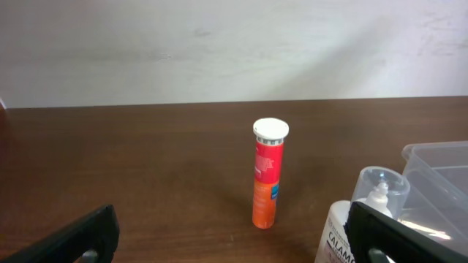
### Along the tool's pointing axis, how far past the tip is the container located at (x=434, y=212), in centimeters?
10.9 centimeters

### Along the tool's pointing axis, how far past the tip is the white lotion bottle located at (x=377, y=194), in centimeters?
6.6 centimeters

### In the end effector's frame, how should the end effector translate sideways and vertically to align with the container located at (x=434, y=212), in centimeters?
20.5 centimeters to the right, 10.7 centimeters down

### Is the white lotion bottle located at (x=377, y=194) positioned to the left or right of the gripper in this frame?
Right

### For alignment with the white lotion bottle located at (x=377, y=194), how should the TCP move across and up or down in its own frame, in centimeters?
10.6 centimeters to the right, 4.6 centimeters down

